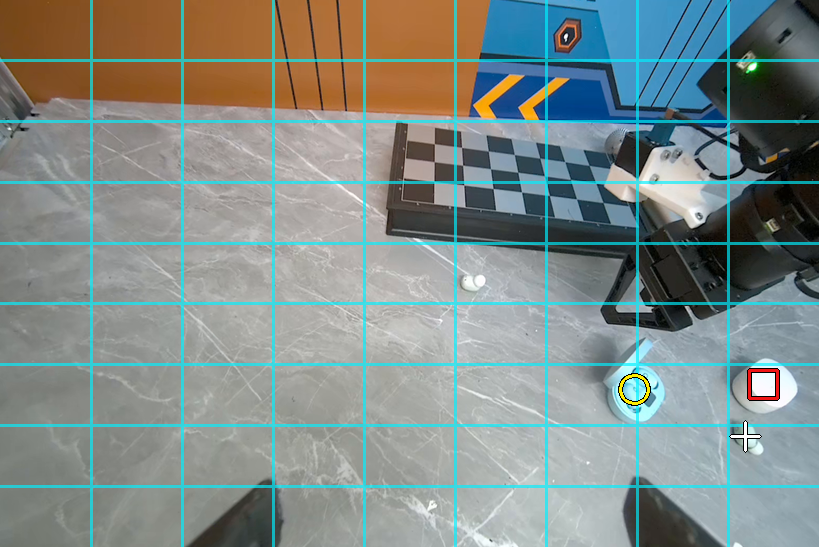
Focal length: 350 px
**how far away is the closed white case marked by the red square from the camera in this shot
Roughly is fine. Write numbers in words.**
thirty-four centimetres

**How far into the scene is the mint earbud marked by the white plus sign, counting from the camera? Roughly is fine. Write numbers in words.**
thirty-three centimetres

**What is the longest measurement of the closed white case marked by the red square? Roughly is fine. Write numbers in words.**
six centimetres

